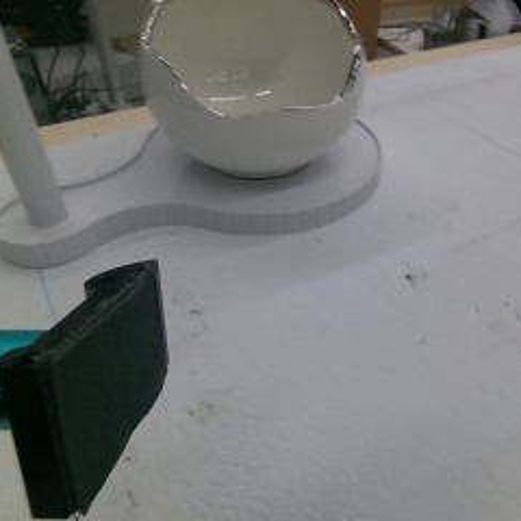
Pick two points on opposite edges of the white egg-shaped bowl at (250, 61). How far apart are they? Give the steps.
Real size ≈ 12.4 cm
Edges: (144, 89), (363, 89)
Apparent size = 363 − 144 = 219 px
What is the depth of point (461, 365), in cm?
21.7
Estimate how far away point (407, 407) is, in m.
0.20
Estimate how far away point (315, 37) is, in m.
0.31
